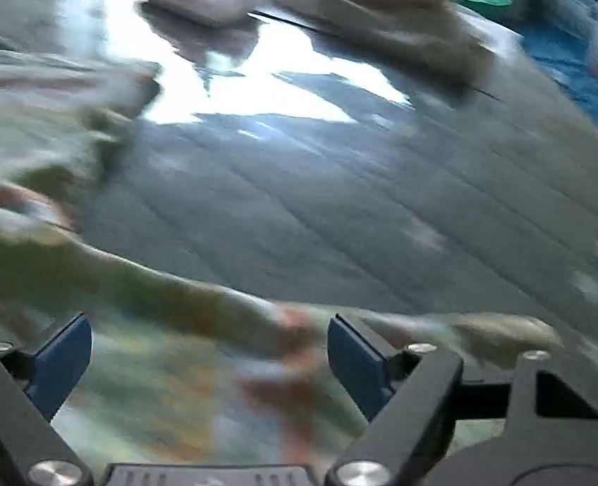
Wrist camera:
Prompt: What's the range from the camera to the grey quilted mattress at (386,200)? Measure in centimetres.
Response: 28.4 centimetres

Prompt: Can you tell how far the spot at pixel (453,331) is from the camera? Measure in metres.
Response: 0.212 metres

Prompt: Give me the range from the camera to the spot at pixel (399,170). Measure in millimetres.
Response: 306 millimetres

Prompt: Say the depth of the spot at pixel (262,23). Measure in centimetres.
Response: 44.7 centimetres

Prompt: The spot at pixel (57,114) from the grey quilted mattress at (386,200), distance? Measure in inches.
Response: 8.0 inches

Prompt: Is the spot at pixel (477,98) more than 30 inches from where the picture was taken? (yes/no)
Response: no

